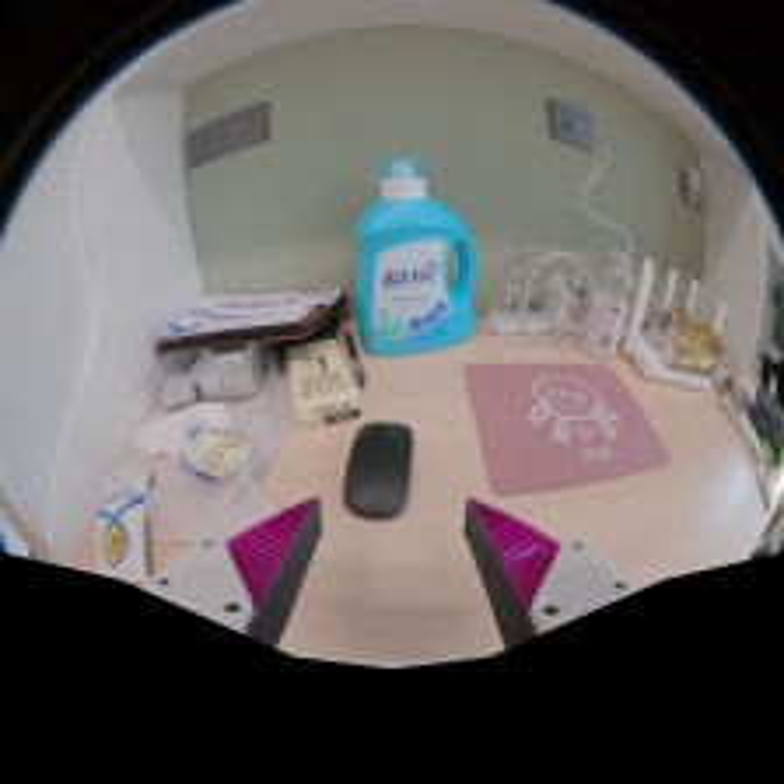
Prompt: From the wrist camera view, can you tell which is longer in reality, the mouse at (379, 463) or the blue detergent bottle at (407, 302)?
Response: The blue detergent bottle.

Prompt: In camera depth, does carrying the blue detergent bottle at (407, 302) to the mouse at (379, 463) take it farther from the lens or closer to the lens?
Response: Closer.

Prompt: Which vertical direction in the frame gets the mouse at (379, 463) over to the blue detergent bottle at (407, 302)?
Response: Up.

